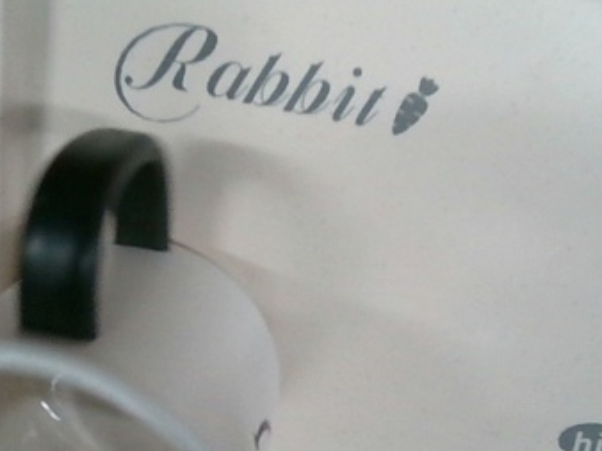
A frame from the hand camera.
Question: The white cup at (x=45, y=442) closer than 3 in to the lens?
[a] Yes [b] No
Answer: [b]

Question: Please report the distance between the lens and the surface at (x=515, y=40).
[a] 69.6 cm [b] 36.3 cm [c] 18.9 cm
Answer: [c]

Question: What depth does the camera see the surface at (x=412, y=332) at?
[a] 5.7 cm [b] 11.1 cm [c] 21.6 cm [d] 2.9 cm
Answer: [c]

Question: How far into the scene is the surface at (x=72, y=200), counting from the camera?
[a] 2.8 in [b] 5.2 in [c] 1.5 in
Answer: [b]

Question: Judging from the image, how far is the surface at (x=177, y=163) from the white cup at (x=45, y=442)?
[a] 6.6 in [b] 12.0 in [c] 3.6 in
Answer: [c]

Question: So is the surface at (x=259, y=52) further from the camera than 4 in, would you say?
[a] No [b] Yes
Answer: [b]

